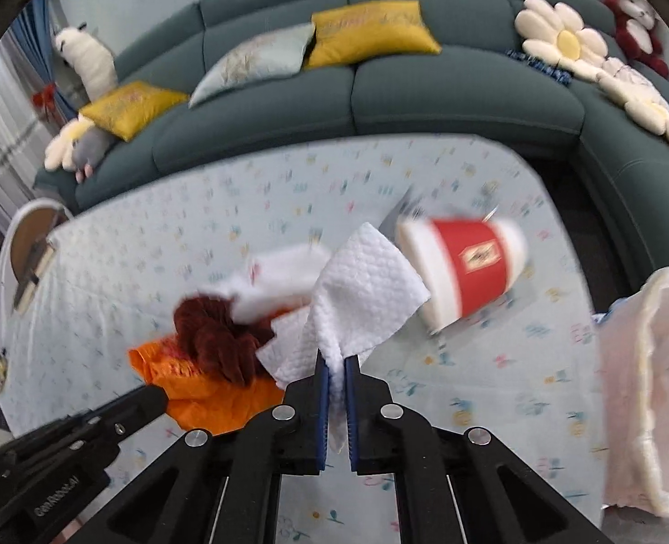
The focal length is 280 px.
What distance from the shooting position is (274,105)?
2.222ft

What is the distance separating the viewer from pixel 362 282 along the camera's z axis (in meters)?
0.106

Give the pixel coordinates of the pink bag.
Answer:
(645,383)

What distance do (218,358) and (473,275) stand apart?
166mm

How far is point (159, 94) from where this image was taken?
0.956 meters

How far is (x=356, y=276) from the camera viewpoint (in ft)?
0.351

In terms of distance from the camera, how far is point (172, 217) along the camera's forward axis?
0.357 metres

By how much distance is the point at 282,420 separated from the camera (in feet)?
0.229

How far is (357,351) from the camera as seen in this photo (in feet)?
0.351

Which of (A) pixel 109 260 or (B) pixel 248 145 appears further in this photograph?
(B) pixel 248 145

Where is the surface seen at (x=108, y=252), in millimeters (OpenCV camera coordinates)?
(-380, -40, 362)

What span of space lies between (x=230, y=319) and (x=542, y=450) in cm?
22.9

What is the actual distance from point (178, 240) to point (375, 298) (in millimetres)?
310

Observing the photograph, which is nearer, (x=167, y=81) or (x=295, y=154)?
(x=295, y=154)

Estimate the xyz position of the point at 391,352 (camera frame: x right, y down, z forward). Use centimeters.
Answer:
(4.1, 5.7, 19.3)

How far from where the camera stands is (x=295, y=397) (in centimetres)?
8.5

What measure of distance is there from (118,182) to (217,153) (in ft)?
1.682

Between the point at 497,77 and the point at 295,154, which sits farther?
the point at 497,77
